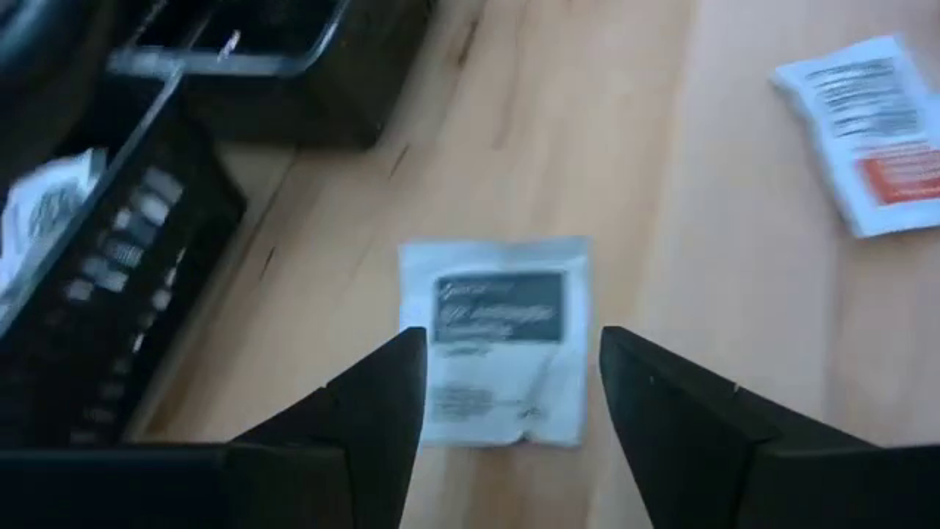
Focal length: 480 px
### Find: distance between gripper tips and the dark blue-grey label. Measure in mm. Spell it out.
twenty-six millimetres

